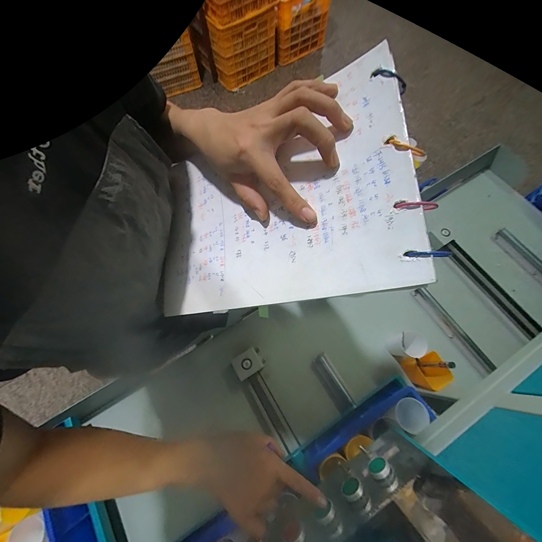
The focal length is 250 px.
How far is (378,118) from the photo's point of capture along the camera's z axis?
195 millimetres

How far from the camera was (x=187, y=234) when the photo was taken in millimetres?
314

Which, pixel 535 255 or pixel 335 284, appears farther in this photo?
pixel 535 255

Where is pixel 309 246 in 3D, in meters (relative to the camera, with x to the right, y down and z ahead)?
(0.034, -0.022, 0.221)

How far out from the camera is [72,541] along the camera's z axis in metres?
0.481

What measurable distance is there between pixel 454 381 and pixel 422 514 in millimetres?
408

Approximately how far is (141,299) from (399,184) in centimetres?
26.1

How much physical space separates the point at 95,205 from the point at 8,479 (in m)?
0.299

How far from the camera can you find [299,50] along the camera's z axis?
64.79 inches

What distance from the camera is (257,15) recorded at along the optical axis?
1415mm

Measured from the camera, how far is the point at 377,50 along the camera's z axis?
198 millimetres

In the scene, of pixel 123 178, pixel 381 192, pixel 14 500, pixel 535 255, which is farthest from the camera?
pixel 535 255

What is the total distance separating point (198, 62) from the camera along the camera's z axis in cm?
168.0

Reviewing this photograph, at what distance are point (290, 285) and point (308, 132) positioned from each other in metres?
0.126

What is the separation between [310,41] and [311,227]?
199.6 cm

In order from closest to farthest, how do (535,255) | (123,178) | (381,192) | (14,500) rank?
(381,192), (123,178), (14,500), (535,255)

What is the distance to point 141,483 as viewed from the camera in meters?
0.280

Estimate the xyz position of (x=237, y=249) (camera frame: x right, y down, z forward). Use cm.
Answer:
(-3.5, -2.3, 26.6)

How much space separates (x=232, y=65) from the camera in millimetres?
1581

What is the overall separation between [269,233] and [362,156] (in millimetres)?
105

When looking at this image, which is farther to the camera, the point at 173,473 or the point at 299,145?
the point at 173,473

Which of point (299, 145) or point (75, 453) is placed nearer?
point (299, 145)

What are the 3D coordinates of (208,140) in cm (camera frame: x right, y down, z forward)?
(-6.2, -12.9, 24.5)
